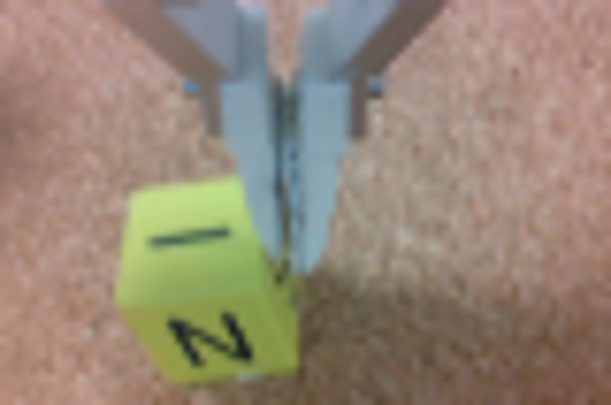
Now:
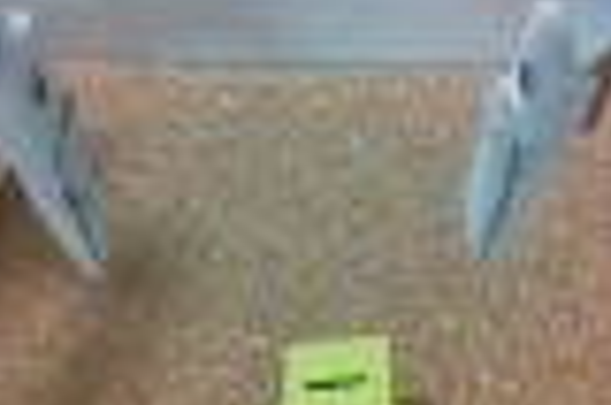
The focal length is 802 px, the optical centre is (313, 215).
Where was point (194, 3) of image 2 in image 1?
out of view
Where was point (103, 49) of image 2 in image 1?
out of view
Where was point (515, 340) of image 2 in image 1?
[447, 188]
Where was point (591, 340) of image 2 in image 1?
[545, 184]
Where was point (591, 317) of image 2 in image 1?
[546, 156]
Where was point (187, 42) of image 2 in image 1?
out of view
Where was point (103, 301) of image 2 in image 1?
out of view
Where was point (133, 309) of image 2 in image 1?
out of view
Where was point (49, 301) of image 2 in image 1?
out of view
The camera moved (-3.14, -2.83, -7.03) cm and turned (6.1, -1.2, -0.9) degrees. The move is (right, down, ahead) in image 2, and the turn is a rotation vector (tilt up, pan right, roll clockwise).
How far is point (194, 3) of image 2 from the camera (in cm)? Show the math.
In image 1: out of view, so can't triangulate
Estimated depth: about 46.2 cm
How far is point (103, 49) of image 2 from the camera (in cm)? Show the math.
In image 1: out of view, so can't triangulate
Estimated depth: about 50.3 cm
